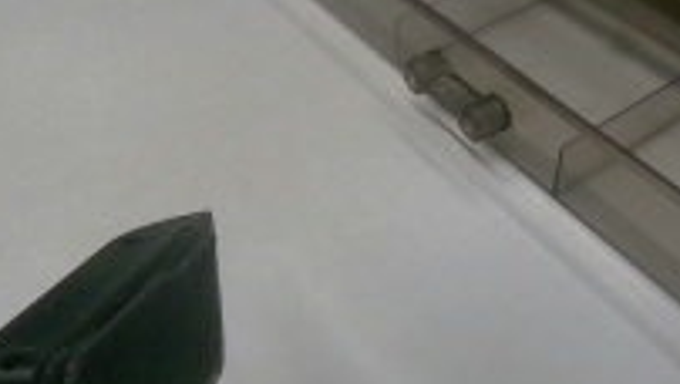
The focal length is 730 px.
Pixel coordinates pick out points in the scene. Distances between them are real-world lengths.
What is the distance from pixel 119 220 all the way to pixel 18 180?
0.113ft

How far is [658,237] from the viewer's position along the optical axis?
15.9 cm

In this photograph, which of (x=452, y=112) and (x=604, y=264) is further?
(x=452, y=112)

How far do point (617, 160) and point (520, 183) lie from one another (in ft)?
0.125

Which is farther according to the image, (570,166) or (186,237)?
(570,166)

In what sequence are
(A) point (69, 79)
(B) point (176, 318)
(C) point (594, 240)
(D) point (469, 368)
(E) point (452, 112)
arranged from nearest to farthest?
(B) point (176, 318)
(D) point (469, 368)
(C) point (594, 240)
(E) point (452, 112)
(A) point (69, 79)

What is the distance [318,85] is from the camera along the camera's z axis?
9.05 inches

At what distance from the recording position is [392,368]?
0.158 metres

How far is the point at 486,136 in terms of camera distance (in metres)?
0.192

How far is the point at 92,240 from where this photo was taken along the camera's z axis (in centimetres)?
19.3

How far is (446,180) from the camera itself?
19.7cm

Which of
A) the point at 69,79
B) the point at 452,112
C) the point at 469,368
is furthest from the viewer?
the point at 69,79

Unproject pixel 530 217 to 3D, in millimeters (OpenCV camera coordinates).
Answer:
(50, 7, 185)

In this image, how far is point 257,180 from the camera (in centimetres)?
20.3

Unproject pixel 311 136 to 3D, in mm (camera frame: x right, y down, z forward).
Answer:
(-7, -16, 214)

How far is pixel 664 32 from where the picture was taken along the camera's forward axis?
0.236 meters

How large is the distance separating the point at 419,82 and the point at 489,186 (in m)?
0.037

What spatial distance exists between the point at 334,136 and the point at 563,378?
0.317 feet

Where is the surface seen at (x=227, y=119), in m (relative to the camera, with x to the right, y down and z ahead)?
(-0.032, -0.021, 0.222)

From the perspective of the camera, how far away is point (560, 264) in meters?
0.174

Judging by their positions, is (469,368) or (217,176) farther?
(217,176)

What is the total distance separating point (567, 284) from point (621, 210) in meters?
0.022

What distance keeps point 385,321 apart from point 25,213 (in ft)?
0.326
